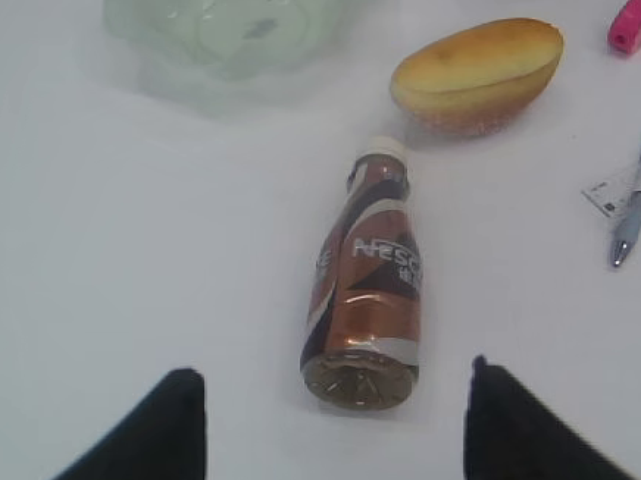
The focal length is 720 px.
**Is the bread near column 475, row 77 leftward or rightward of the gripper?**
right

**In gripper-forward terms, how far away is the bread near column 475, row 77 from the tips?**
about 35cm

